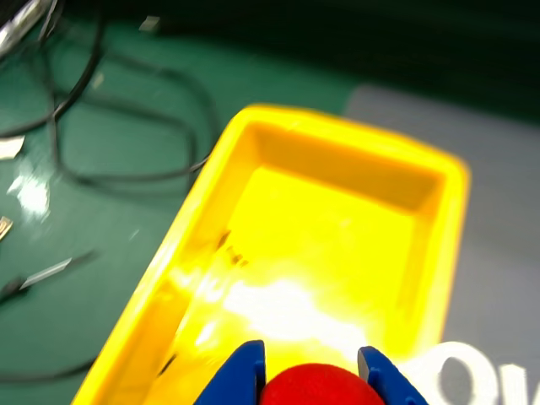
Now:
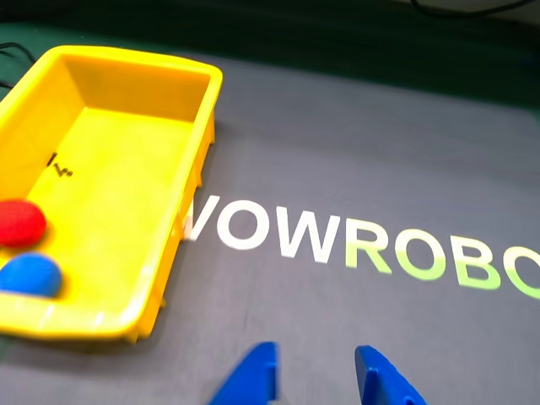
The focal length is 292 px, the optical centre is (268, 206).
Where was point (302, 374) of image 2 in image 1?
out of view
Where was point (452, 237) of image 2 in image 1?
out of view
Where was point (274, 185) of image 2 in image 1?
[507, 322]
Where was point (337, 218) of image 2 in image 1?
out of view
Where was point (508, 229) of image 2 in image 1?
out of view
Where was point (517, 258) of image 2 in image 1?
out of view
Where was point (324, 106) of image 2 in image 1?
out of view
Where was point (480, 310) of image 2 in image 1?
out of view
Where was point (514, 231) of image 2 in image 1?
out of view
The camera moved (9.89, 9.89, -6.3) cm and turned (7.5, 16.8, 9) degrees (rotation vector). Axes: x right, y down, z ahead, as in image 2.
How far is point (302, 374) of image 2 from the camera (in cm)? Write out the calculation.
In image 1: out of view, so can't triangulate
Depth ≈ 19.4 cm
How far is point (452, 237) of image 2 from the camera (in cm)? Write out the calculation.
In image 1: out of view, so can't triangulate
Depth ≈ 25.8 cm
